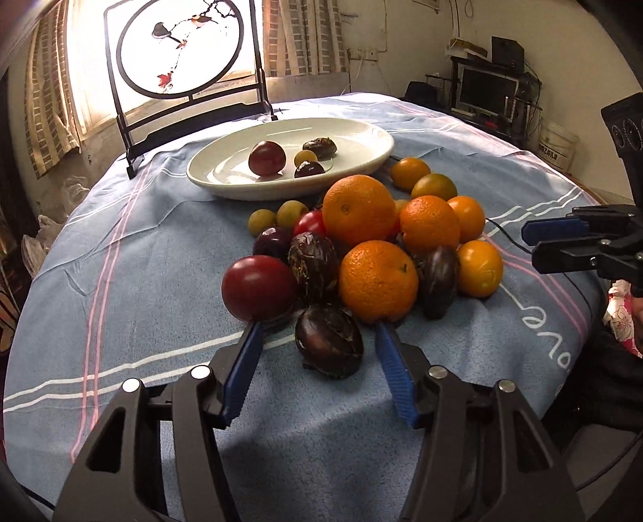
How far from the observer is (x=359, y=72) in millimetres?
1098

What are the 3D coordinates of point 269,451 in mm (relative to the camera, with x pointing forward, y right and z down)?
(71, -18, 70)

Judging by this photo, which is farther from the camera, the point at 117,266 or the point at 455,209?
the point at 117,266

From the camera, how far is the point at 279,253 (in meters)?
0.153

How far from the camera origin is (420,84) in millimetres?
1054

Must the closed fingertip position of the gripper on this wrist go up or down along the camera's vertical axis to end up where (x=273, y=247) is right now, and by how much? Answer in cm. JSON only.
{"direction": "up", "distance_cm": 4.5}

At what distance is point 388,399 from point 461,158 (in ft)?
1.076

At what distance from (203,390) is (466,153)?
0.439 meters

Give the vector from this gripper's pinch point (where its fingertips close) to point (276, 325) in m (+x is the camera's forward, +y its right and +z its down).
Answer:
(0.005, -0.024, 0.000)

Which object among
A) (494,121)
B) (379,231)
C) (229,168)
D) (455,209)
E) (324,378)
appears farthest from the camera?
(494,121)

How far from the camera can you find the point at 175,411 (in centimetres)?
5.4

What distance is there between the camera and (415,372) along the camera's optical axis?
0.075 meters

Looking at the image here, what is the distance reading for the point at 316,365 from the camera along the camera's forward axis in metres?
0.098

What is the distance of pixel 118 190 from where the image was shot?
0.326 metres

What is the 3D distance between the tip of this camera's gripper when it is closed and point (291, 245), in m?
0.047

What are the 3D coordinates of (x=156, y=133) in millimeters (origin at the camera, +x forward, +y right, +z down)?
(420, -374, -301)

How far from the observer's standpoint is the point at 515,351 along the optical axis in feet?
0.283

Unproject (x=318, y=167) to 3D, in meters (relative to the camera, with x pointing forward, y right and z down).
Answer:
(0.221, -0.001, -0.091)

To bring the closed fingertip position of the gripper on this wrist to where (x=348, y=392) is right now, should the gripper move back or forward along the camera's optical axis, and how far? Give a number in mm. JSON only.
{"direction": "back", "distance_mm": 34}

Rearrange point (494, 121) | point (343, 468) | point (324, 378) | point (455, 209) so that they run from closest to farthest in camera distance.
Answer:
point (343, 468) < point (324, 378) < point (455, 209) < point (494, 121)

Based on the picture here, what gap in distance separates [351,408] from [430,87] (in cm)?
155.3

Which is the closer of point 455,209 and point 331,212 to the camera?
point 331,212

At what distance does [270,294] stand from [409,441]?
0.295 ft

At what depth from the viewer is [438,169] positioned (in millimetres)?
267

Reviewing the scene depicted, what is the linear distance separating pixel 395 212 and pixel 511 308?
0.094 metres

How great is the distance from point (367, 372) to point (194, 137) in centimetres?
62.5

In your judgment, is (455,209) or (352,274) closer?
(352,274)
